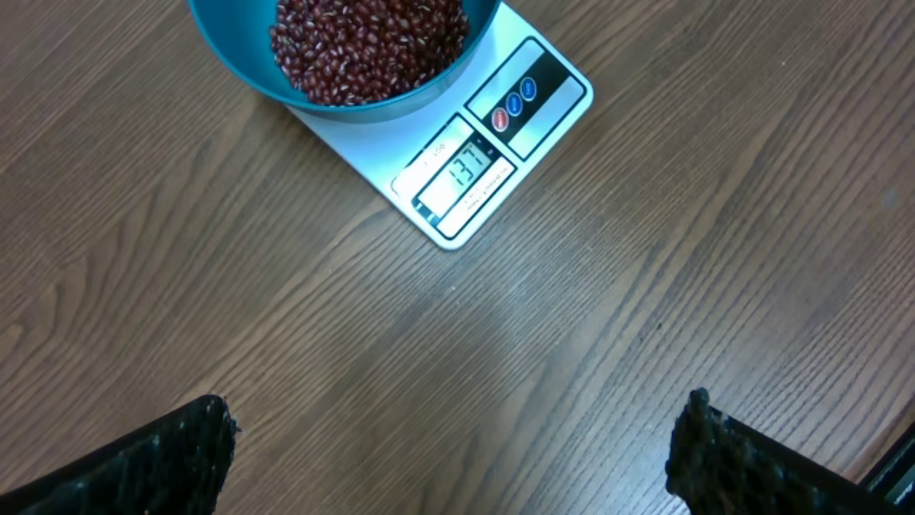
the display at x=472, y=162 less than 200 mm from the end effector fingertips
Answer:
nope
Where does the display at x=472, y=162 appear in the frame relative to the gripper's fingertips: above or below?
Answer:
above
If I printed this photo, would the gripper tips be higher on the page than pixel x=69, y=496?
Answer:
yep
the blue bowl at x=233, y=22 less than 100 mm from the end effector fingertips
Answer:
nope
